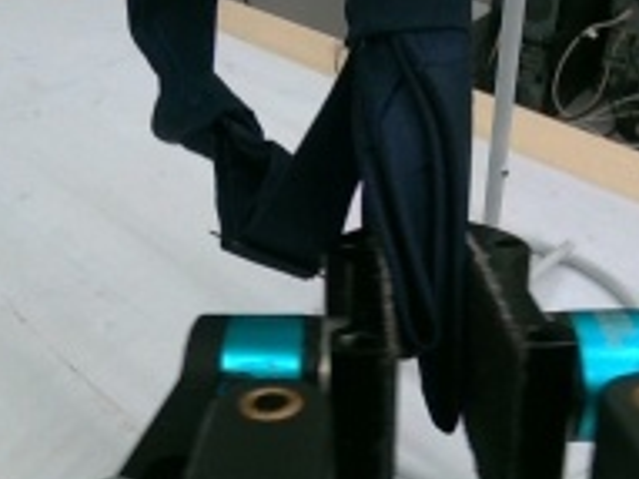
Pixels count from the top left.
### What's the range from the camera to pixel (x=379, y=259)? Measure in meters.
I'd estimate 0.100 meters.

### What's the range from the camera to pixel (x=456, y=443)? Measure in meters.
I'd estimate 0.253 meters.

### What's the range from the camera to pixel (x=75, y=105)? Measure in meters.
I'd estimate 0.452 meters.

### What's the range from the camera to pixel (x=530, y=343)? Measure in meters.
I'd estimate 0.078 meters.

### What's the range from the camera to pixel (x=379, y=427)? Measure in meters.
I'd estimate 0.081 meters.

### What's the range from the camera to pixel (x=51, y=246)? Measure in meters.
I'd estimate 0.348 meters.

